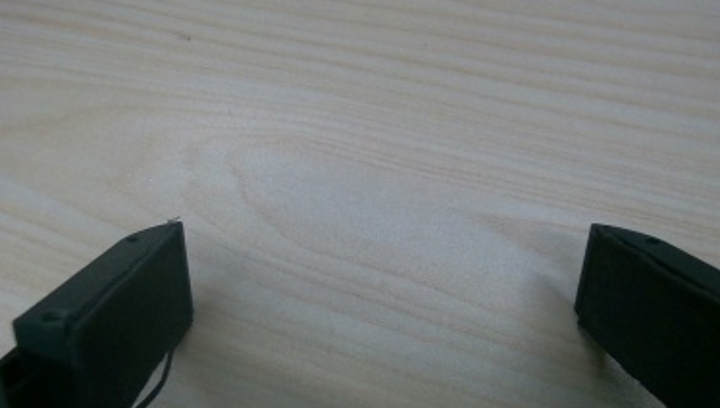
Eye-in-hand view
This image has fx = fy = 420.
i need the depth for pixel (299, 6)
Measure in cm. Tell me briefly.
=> Roughly 14.8 cm.
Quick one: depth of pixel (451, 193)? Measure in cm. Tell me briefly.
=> Estimated at 11.3 cm.
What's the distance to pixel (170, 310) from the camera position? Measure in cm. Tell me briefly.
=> Roughly 7.5 cm from the viewpoint.
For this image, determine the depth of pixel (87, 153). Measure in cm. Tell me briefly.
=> That's 11.6 cm.
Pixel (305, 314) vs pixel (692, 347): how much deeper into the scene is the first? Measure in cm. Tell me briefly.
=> About 3.4 cm.
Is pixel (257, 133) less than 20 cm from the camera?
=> yes
